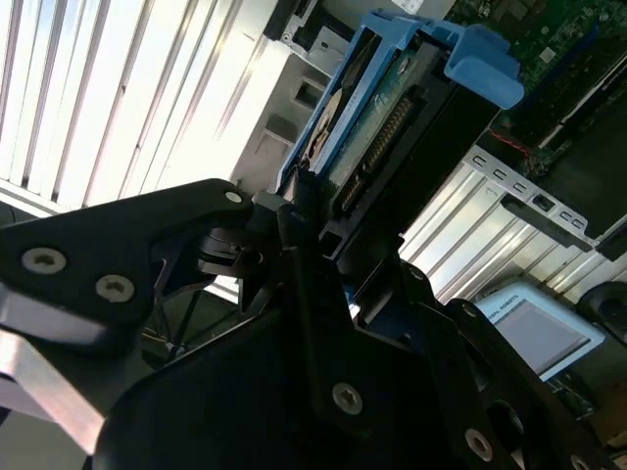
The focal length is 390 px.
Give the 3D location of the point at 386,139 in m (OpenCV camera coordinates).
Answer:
(0.022, -0.028, 0.116)

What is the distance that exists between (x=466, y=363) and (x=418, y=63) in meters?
0.08

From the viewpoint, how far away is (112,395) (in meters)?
0.06

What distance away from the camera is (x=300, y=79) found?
40.1 cm

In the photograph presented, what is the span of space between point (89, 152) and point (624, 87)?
2.075ft

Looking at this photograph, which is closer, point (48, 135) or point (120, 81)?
point (120, 81)

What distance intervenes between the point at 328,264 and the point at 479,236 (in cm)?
50.6

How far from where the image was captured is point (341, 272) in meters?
0.13

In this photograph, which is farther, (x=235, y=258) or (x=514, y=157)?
(x=514, y=157)

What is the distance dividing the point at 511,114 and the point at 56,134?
549 mm

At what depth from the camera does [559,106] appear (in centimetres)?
37.7

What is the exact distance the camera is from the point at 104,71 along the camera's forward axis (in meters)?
0.44

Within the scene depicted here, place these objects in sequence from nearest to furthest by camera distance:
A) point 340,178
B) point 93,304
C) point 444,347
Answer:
point 93,304 < point 444,347 < point 340,178

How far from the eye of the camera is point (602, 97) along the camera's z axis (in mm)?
421

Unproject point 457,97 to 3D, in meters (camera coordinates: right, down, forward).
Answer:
(0.040, -0.037, 0.106)

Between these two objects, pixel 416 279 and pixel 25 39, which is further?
pixel 25 39

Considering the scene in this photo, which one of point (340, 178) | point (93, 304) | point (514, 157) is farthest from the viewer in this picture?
point (514, 157)

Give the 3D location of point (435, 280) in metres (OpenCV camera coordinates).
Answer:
(0.188, 0.072, 0.590)

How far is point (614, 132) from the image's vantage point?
408 millimetres

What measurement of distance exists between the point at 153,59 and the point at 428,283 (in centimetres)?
43.2

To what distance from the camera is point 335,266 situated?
0.10 m

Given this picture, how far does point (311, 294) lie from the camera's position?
84 mm

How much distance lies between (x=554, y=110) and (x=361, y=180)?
35.9 centimetres
